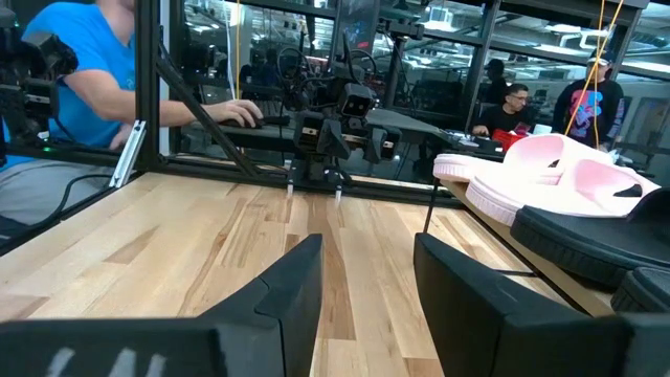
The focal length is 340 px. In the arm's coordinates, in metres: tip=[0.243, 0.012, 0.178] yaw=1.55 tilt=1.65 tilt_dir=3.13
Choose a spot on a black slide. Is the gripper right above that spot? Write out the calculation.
Black slide: pixel (599, 247)
Going straight down, the gripper lands: below the picture
Gap right in the picture ~ 0.158 m
Gap up in the picture ~ 0.094 m
Picture right, in the arm's axes = (cos(yaw), sin(yaw)) = (cos(1.55), sin(1.55)) = (0.021, 1.000)
Picture up, in the arm's axes = (-sin(yaw), cos(yaw)) = (-1.000, 0.021)
Move = gap right * picture right + gap up * picture up = 0.158 * (0.021, 1.000) + 0.094 * (-1.000, 0.021) = (-0.091, 0.160) m
Target = tip + move = (0.243, 0.012) + (-0.091, 0.160) = (0.152, 0.172) m
Length of the move = sqrt((-0.091)**2 + 0.160**2) = 0.184 m
Lined up (within 0.02 m)? 0.184 >= 0.02, so no
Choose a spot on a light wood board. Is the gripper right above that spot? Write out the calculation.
Light wood board: pixel (154, 254)
Going straight down, the gripper lands: below the picture
Gap right in the picture ~ -0.224 m
Gap up in the picture ~ 0.290 m
Picture right, in the arm's axes = (cos(yaw), sin(yaw)) = (cos(1.55), sin(1.55)) = (0.021, 1.000)
Picture up, in the arm's axes = (-sin(yaw), cos(yaw)) = (-1.000, 0.021)
Move = gap right * picture right + gap up * picture up = -0.224 * (0.021, 1.000) + 0.290 * (-1.000, 0.021) = (-0.295, -0.218) m
Target = tip + move = (0.243, 0.012) + (-0.295, -0.218) = (-0.052, -0.206) m
Length of the move = sqrt((-0.295)**2 + (-0.218)**2) = 0.367 m
Lined up (within 0.02 m)? 0.367 >= 0.02, so no
